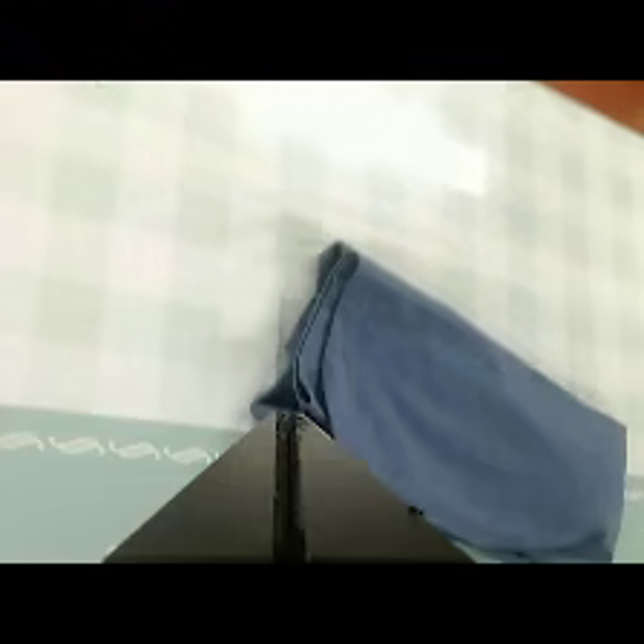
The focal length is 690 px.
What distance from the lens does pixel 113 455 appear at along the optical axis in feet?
1.366

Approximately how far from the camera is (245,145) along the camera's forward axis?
50.6 centimetres

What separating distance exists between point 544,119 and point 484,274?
0.204 meters

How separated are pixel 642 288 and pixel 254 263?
1.520 ft

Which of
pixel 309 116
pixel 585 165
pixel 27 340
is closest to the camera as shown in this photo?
pixel 27 340

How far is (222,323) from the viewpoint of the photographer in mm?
471

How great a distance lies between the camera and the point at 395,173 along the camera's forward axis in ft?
1.899

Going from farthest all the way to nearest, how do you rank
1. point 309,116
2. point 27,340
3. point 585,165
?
point 585,165 → point 309,116 → point 27,340

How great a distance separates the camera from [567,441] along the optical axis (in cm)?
61.3

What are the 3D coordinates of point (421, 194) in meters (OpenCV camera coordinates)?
(0.103, -0.119, 0.590)

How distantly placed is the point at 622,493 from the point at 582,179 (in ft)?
1.035

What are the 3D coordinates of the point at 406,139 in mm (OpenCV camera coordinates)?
(91, -167, 593)

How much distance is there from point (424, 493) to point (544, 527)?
13.2cm

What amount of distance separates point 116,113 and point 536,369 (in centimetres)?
41.6

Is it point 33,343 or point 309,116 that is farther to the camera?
point 309,116

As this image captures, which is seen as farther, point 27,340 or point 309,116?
point 309,116

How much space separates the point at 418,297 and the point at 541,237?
0.180 metres

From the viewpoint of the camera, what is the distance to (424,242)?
582mm

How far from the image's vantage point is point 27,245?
0.413m

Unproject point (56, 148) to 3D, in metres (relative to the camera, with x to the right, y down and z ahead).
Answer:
(-0.153, -0.116, 0.433)

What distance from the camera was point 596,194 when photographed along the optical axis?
72.1cm

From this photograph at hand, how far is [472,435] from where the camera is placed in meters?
0.558

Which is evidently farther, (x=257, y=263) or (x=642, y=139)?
(x=642, y=139)
